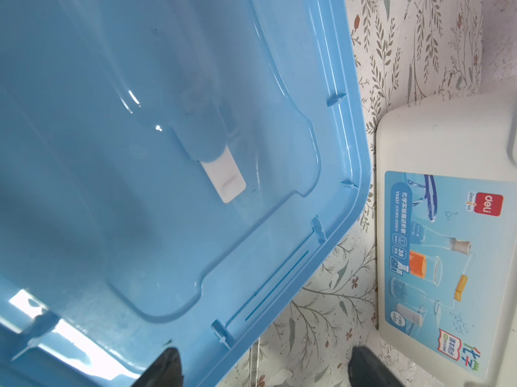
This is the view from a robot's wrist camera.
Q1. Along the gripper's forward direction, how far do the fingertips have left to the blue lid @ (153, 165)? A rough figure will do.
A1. 0.06 meters from the fingertips.

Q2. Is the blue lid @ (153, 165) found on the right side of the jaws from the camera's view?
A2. no

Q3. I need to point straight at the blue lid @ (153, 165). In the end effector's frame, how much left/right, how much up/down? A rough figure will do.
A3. It's 0.05 meters left and 0.06 meters up.

